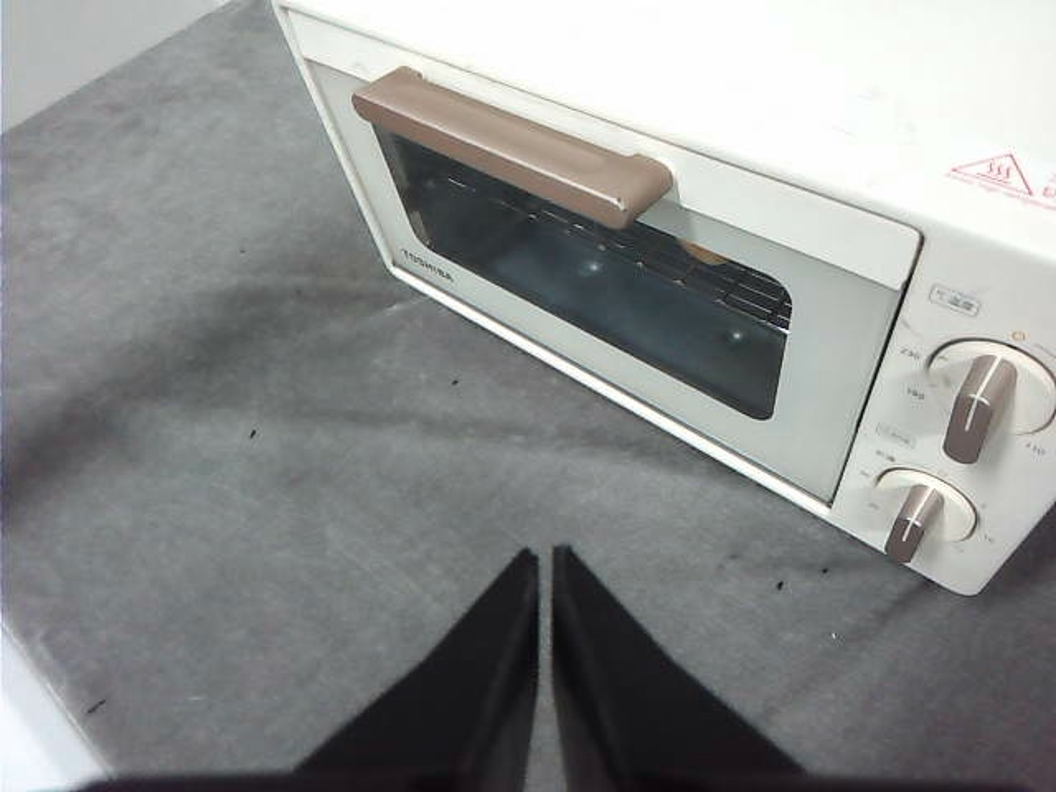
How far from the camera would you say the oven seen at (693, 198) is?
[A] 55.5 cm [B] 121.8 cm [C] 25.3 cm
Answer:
C
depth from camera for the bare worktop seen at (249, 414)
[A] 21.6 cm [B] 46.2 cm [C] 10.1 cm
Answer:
B
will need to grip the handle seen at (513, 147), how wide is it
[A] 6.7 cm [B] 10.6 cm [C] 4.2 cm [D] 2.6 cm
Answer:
D
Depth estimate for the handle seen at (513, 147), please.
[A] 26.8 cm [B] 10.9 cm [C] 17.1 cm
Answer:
A
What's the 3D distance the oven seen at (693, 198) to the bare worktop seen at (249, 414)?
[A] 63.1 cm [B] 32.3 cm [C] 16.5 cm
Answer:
B
